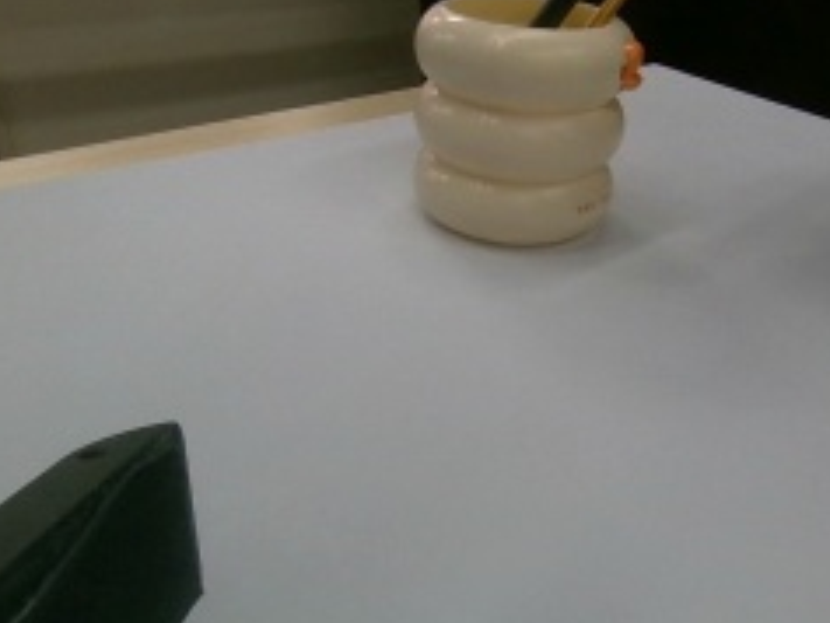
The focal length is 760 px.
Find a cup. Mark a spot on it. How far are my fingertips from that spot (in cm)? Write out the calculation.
Where the fingertips would meet: pixel (544, 450), depth ≈ 11.4 cm
Cup: pixel (520, 113), depth ≈ 33.4 cm
Forward = object depth - fingertip depth = 33.4 - 11.4 = 22.0 cm
Right of the fingertips ≈ 0.8 cm
Down from the fingertips ≈ -13.3 cm
Total distance = √(forward² + right² + down²) = √(22.0² + 0.8² + (-13.3)²) = 25.7 cm
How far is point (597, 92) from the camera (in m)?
0.33
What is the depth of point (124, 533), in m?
0.07
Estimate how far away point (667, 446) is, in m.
0.26
